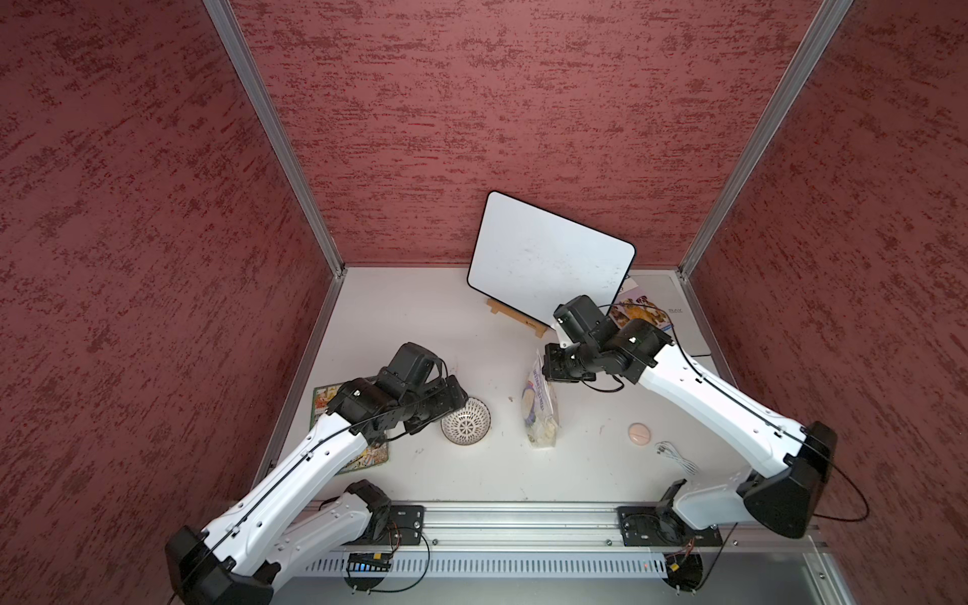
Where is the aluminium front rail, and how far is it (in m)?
(483, 519), 0.774 m
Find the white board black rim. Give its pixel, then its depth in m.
(535, 260), 0.977 m
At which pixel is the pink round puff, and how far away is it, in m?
(639, 433), 0.865 m
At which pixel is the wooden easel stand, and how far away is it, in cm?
(496, 307), 107.3 cm
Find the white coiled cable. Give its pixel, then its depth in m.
(667, 448), 0.843 m
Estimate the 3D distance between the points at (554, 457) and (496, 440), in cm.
13.9
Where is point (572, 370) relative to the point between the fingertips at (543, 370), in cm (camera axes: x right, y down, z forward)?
3.5, -2.3, -12.1
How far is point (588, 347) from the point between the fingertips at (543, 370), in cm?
18.4
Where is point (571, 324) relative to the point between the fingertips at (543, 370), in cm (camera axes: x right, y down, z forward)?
2.1, -10.8, -17.4
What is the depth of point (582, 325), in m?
0.571
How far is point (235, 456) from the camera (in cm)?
79.0
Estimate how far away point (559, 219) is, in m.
0.914
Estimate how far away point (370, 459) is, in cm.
83.4
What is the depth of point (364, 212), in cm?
110.8
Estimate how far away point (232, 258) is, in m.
0.773
